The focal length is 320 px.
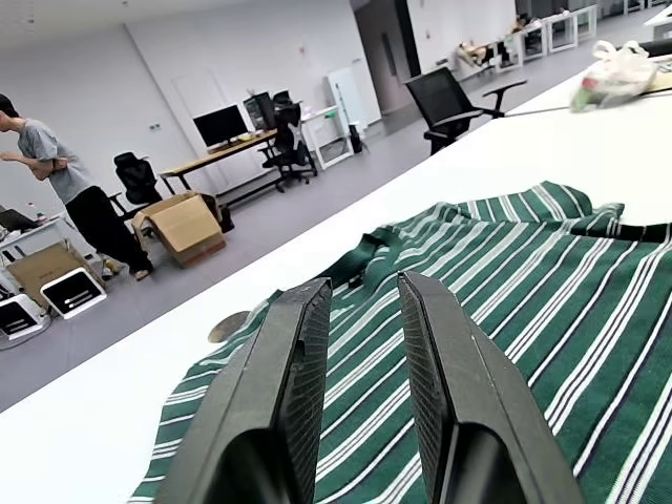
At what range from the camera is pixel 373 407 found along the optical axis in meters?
0.222

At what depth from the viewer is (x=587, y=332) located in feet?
0.675

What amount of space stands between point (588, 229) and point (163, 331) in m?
0.487

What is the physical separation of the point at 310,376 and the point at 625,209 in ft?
1.237

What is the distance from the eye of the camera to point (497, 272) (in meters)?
0.286

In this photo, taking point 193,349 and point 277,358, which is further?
point 193,349

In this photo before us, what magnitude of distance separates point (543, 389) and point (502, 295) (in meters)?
0.088

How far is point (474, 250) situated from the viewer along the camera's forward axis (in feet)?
1.073

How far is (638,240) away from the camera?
25.6 centimetres

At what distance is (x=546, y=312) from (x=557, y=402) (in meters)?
0.073

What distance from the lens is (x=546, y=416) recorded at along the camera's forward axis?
175 millimetres

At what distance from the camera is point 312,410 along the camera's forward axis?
7.2 centimetres

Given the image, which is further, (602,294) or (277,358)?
(602,294)

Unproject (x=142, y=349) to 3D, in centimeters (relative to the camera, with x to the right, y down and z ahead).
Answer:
(-25.7, 9.8, 39.3)

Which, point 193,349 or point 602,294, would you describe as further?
point 193,349

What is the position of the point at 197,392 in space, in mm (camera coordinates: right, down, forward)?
(-141, 114, 295)

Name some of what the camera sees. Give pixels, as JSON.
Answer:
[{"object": "filled plastic bag", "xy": [620, 69]}]

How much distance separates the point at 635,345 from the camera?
187 millimetres
